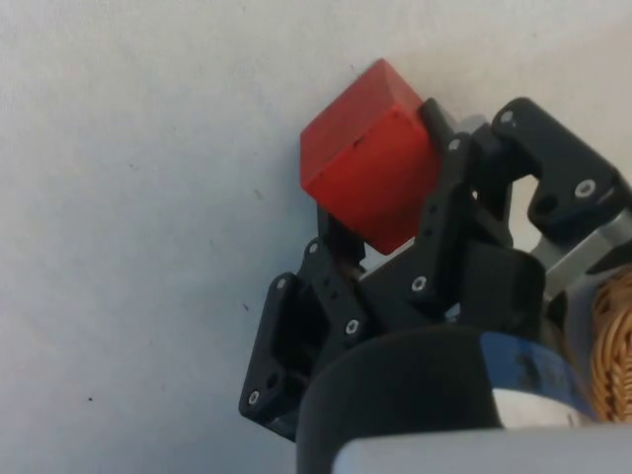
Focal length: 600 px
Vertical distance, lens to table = 25.6 centimetres
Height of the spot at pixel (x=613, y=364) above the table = 6.1 centimetres
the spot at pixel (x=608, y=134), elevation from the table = 0.0 centimetres
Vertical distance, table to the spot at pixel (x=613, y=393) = 6.3 centimetres
